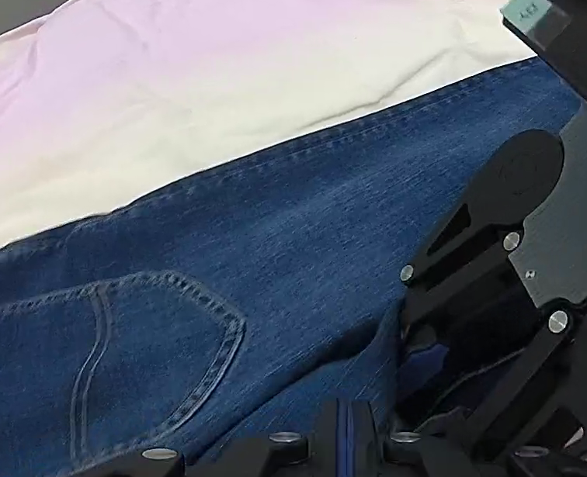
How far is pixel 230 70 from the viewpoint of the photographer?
19.18 inches

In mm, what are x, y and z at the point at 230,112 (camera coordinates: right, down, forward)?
(-49, -97, 439)

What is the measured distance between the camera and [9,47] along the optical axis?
675mm

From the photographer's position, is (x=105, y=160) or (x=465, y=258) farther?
(x=105, y=160)

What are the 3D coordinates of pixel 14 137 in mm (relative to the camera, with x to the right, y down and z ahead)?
(-260, -96, 487)

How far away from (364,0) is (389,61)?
13.8 centimetres

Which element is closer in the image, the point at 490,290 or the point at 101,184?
the point at 490,290

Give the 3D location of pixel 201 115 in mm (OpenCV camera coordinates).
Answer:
(-73, -97, 444)

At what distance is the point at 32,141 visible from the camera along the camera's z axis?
473mm

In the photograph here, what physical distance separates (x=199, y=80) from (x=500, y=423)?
1.377 feet

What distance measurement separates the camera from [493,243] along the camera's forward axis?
16.9cm

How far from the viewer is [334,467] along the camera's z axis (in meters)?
0.100

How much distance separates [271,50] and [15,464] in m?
0.398

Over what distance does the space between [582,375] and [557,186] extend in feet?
0.182

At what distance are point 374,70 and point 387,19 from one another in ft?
0.320

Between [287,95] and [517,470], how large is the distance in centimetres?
39.0

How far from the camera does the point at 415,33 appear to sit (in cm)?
47.9

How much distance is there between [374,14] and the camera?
20.49 inches

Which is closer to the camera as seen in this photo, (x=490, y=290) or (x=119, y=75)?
(x=490, y=290)

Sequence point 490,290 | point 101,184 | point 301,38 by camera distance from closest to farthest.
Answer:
point 490,290 < point 101,184 < point 301,38

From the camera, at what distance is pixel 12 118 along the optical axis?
51.6cm

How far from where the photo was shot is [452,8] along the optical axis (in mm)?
503

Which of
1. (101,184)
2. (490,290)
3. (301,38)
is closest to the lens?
(490,290)
